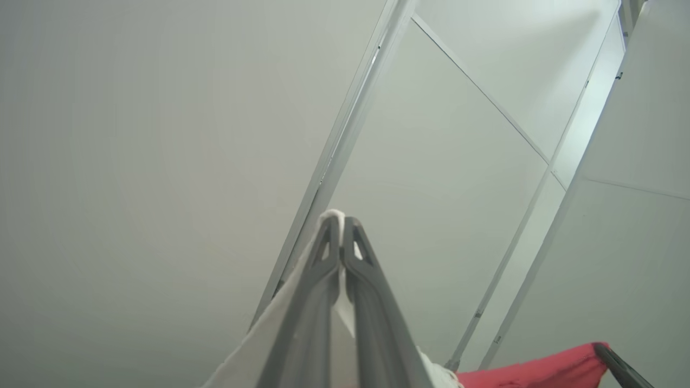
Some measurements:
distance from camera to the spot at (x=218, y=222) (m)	0.544
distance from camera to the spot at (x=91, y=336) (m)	0.467
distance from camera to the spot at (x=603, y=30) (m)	1.087
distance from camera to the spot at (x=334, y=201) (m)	0.677
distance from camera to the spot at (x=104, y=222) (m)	0.443
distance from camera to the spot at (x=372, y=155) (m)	0.700
